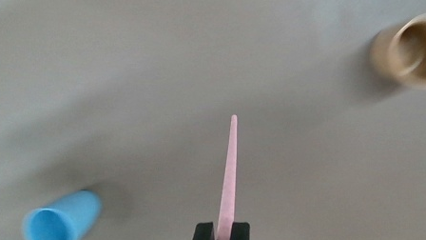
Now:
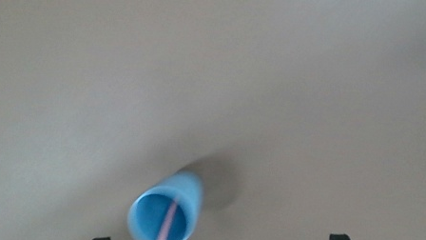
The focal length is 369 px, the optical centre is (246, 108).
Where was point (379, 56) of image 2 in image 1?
[256, 118]
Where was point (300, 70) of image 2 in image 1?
[189, 120]
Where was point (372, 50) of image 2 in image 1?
[250, 112]
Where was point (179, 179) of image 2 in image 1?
[77, 197]
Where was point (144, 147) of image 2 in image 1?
[58, 164]
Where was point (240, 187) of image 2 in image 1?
[133, 209]
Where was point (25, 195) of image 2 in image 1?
out of view
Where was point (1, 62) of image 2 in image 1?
out of view
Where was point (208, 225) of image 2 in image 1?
[105, 236]
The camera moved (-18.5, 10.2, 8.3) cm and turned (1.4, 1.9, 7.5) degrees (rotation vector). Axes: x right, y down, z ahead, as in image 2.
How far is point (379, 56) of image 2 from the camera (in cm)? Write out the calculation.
Match in image 1: (256, 118)
Lens distortion: small
With the camera's turn undone = (256, 118) rotated by (-1.4, -1.9, -7.5) degrees = (246, 126)
Disparity in x = 246 - 379 = -133 px
Pixels from centre = 246 - 246 = 0 px
Depth = (focal length * move right - pixels from centre * move ahead) / disparity = (369 * (-18.5) - 0 * 8.3) / (-133) = (-6826.5 - 0) / (-133) = -6826.5 / (-133) = 51.3 cm
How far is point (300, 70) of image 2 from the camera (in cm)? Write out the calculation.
Match in image 1: (189, 120)
Lens distortion: small
With the camera's turn undone = (189, 120) rotated by (-1.4, -1.9, -7.5) degrees = (179, 137)
Disparity in x = 179 - 300 = -121 px
Pixels from centre = 179 - 246 = -67 px
Depth = (focal length * move right - pixels from centre * move ahead) / disparity = (369 * (-18.5) - (-67) * 8.3) / (-121) = (-6826.5 - (-556.1)) / (-121) = -6270.4 / (-121) = 51.8 cm
